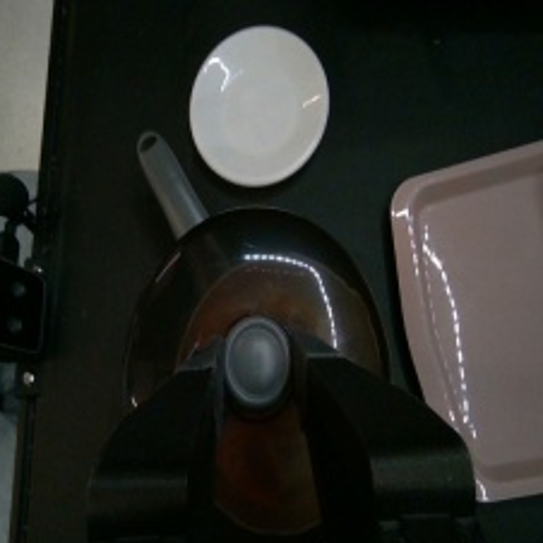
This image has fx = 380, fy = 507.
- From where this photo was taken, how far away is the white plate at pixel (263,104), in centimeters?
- Approx. 28.9 cm.
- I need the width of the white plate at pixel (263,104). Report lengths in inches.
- Approx. 4.1 in.
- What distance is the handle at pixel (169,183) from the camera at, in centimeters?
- Approx. 24.9 cm.
